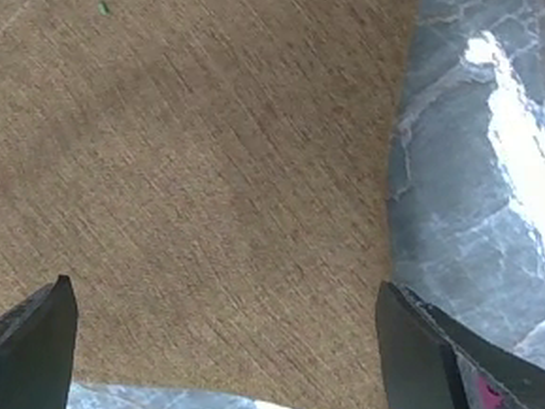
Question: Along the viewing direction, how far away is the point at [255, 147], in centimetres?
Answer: 20.3 cm

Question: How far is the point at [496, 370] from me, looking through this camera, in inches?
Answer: 3.9 in

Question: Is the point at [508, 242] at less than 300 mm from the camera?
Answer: yes

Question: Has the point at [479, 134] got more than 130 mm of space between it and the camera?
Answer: yes

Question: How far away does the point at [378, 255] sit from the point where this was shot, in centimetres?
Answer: 19.6 cm

